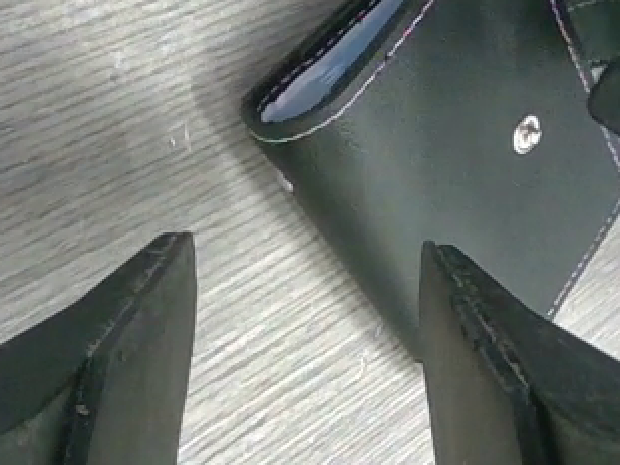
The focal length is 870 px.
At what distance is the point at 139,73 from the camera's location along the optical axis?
0.148 metres

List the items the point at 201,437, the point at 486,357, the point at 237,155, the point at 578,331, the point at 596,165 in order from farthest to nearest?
the point at 578,331 > the point at 596,165 > the point at 201,437 > the point at 237,155 > the point at 486,357

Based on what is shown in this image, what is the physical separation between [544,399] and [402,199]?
98 millimetres

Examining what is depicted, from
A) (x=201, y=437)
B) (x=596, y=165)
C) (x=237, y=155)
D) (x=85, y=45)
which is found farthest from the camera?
(x=596, y=165)

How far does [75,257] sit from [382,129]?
0.061 metres

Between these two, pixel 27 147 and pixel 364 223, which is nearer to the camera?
pixel 27 147

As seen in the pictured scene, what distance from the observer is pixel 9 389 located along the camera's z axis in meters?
0.084

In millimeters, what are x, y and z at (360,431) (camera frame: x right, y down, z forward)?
(13, 50, 225)

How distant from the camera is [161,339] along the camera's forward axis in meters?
0.116

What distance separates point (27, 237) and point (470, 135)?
0.295 feet

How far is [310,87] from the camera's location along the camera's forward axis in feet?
0.519

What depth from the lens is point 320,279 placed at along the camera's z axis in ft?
0.640

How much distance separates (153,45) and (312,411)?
101 mm

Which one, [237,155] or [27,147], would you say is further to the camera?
[237,155]

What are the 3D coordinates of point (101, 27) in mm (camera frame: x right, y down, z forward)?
(-34, -34, 140)

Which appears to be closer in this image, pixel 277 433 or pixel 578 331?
pixel 277 433

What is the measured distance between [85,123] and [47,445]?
0.276ft

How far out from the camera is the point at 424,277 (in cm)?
13.7

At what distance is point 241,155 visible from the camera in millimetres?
169

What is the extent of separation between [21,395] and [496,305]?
0.058 meters

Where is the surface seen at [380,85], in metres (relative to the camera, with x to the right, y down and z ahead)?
(0.013, -0.027, 0.158)

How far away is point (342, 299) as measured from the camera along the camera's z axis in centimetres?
20.2

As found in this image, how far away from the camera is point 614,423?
0.071m
